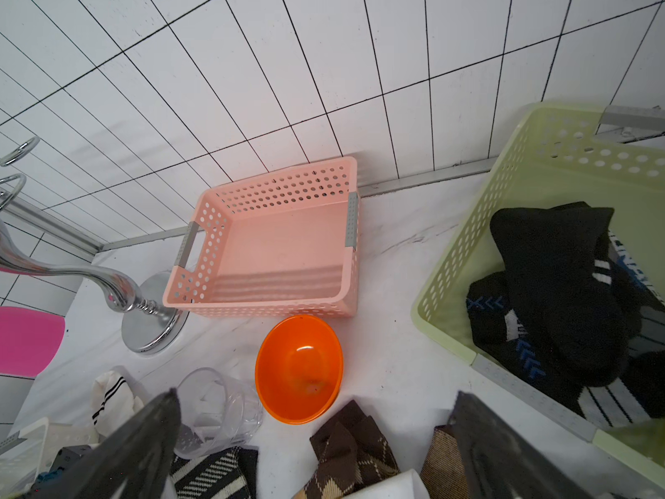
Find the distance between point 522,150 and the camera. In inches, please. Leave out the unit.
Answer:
14.6
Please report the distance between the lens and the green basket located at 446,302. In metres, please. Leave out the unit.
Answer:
0.347
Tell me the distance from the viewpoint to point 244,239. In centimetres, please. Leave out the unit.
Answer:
52.6
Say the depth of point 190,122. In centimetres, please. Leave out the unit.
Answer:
41.3
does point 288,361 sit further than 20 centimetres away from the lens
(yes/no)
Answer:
yes
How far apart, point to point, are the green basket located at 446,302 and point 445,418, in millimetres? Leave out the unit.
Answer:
117
